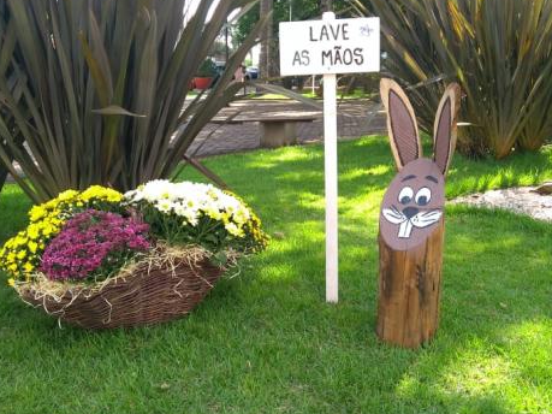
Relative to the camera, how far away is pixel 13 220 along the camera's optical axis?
4.61 m

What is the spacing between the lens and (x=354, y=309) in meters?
3.04

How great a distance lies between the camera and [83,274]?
2.49m

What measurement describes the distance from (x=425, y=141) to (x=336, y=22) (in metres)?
5.54

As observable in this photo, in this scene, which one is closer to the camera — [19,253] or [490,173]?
[19,253]

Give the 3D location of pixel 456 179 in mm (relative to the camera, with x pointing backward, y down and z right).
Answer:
(-5806, -249, 1665)

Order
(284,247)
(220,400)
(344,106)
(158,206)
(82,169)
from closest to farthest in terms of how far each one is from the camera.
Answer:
(220,400)
(158,206)
(82,169)
(284,247)
(344,106)

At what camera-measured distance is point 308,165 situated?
7157mm

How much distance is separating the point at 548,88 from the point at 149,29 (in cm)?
474

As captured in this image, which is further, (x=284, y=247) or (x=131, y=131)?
(x=284, y=247)

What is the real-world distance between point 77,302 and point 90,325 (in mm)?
226

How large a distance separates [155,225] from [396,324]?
1.17 metres

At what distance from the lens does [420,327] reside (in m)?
2.63

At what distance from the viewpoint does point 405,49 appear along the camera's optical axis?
658 centimetres

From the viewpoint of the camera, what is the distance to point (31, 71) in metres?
3.14

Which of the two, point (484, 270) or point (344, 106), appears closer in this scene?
point (484, 270)

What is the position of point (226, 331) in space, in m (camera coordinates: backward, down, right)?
(-2.81, 0.56, -0.22)

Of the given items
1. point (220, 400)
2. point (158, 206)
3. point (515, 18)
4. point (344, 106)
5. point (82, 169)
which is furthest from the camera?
point (344, 106)

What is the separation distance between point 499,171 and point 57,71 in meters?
4.35

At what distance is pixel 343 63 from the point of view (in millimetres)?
2957

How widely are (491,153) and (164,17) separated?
460 centimetres

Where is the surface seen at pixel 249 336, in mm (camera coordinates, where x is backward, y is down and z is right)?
(-2767, 576, -118)

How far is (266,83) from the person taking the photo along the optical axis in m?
3.39
